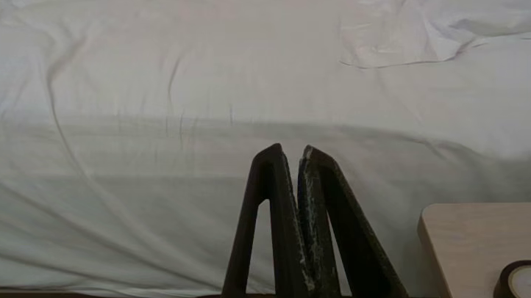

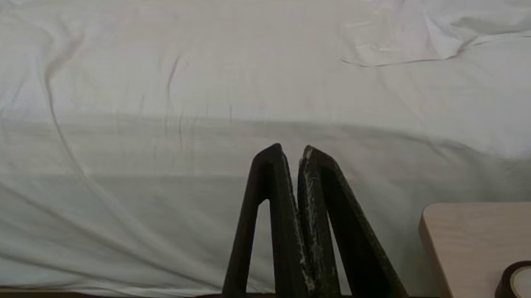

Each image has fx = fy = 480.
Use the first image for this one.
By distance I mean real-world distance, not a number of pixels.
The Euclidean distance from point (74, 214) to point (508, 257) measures 0.413m.
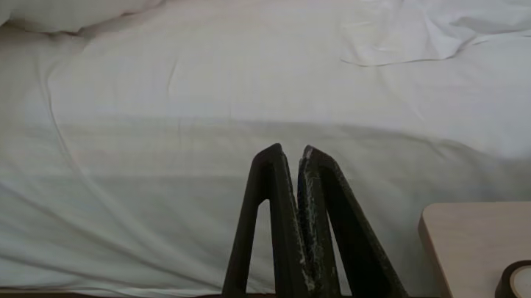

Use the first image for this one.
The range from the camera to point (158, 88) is 0.475m.
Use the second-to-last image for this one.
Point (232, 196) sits 0.478m from the camera.
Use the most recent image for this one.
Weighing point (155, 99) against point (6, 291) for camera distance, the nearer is point (155, 99).
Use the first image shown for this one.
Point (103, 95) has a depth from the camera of 0.472m.
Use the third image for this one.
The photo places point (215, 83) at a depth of 0.470m.
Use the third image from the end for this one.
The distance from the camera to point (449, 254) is 0.375m.
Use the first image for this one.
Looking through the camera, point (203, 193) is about 0.479m away.
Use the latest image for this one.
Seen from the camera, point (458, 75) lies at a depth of 0.470m.
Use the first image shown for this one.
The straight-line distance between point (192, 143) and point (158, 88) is 0.067m.
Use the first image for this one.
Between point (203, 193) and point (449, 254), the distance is 0.238m.
